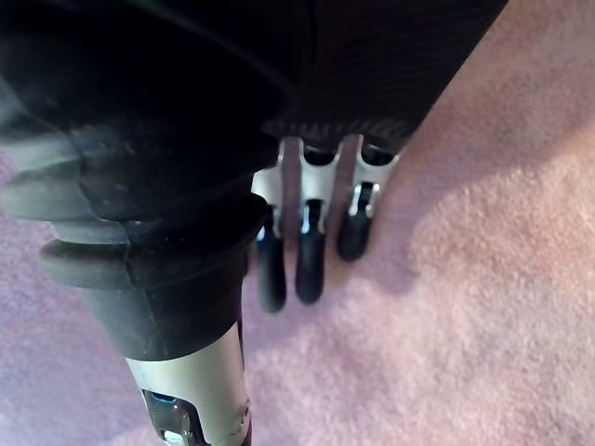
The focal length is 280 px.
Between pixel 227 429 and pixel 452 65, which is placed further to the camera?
pixel 227 429

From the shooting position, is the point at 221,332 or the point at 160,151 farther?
the point at 221,332

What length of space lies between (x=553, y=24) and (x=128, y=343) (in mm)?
193

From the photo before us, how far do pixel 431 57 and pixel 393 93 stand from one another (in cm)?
1.4

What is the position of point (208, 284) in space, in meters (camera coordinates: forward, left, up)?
(0.066, 0.019, -0.012)

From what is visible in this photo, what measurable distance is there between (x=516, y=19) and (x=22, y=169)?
6.73 inches

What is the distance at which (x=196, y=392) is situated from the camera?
0.267 ft

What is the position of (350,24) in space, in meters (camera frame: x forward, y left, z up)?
(0.051, -0.011, 0.038)

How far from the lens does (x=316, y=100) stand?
0.242 feet

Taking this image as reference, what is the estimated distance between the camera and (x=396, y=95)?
7.5cm

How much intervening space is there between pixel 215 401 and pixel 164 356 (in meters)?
0.026

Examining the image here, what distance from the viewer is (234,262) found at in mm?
69

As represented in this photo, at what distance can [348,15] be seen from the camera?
1.97 inches

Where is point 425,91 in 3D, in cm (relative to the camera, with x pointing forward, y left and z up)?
(7.4, -3.6, 3.8)

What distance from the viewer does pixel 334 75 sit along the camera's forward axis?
0.205ft

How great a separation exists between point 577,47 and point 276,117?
0.150 metres

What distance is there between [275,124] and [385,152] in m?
0.078

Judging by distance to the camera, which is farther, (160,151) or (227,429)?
(227,429)

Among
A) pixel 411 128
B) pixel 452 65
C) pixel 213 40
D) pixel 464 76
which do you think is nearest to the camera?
pixel 213 40

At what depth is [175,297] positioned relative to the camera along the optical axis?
0.207ft

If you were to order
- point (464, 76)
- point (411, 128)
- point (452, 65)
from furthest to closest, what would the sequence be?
1. point (464, 76)
2. point (411, 128)
3. point (452, 65)

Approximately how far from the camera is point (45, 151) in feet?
0.149

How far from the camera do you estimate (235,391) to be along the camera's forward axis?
9.2 centimetres
